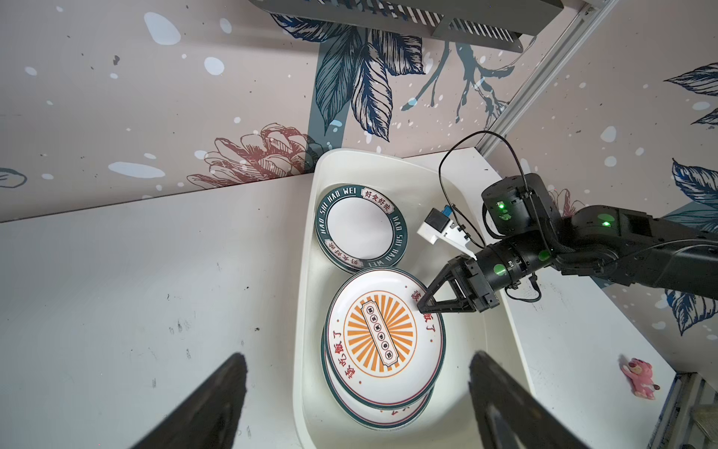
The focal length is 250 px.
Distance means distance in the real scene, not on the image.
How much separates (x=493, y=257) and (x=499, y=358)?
15.3 cm

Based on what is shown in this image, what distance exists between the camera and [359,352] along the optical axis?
0.36 metres

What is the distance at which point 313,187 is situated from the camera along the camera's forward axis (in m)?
0.42

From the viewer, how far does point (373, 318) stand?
1.272ft

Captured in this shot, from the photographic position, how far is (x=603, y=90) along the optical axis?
607mm

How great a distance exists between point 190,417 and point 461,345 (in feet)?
1.50

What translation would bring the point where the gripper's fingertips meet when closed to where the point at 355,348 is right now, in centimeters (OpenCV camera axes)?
(-0.3, 12.3, 27.0)

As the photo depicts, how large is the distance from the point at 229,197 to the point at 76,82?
8.90 inches

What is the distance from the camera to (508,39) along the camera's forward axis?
36.2 cm

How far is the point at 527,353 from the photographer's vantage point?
47.5 cm

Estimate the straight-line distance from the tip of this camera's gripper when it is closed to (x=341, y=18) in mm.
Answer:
255

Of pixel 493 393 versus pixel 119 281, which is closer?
pixel 493 393

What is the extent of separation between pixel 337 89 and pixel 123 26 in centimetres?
29.1

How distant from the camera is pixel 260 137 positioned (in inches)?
18.06

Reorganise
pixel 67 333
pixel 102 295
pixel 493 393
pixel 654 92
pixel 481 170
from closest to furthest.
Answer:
pixel 493 393 → pixel 67 333 → pixel 102 295 → pixel 654 92 → pixel 481 170

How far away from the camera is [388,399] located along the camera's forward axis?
1.125 feet

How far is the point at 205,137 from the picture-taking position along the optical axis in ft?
1.34

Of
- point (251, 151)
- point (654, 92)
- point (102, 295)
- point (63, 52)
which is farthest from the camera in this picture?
point (654, 92)

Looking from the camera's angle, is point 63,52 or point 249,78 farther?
point 249,78

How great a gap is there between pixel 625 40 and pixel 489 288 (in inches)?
26.20

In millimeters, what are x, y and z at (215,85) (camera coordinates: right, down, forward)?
(-203, -179, 362)

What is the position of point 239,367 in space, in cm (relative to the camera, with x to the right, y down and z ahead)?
(-4.1, 4.9, 8.9)

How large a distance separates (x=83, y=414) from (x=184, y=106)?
1.179 feet

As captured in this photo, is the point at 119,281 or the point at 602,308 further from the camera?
the point at 602,308

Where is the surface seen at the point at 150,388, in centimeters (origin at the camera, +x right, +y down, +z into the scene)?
(-24.0, 18.4, 29.2)

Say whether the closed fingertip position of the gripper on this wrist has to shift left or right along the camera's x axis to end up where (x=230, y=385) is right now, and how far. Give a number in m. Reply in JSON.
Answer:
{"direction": "left", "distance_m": 0.041}

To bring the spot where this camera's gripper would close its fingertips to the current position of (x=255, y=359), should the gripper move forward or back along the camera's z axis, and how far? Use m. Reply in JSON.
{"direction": "forward", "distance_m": 0.246}
